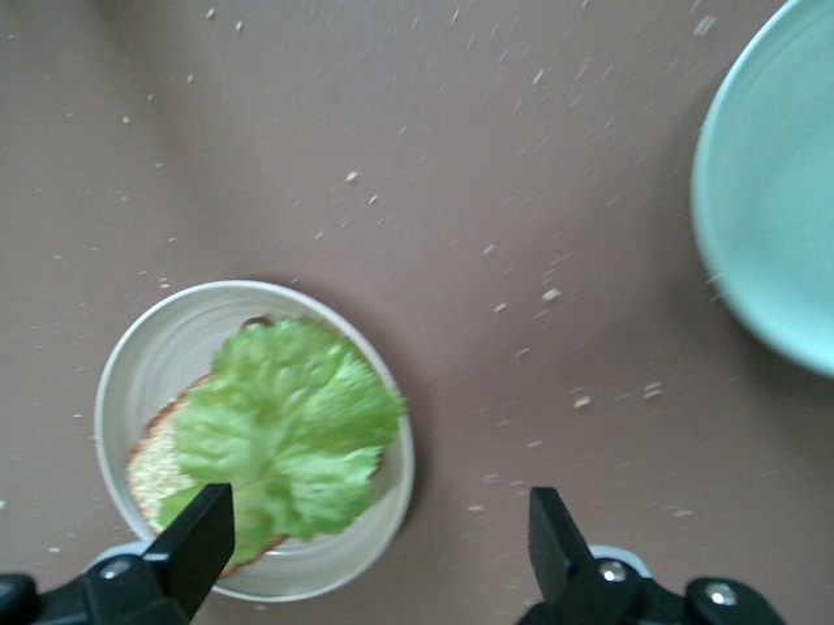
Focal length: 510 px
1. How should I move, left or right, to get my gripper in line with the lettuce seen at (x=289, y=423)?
left
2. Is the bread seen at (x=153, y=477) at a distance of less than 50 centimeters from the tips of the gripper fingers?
yes
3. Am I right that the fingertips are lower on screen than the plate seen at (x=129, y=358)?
yes
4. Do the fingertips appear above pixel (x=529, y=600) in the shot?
yes
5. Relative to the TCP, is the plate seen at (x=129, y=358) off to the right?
no
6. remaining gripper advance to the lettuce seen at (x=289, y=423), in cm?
around 9.6 centimeters
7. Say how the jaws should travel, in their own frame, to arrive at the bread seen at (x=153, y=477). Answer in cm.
left: 15.4 centimeters, down: 5.8 centimeters, forward: 14.3 centimeters
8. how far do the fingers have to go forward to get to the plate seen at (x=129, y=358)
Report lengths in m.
around 0.146 meters
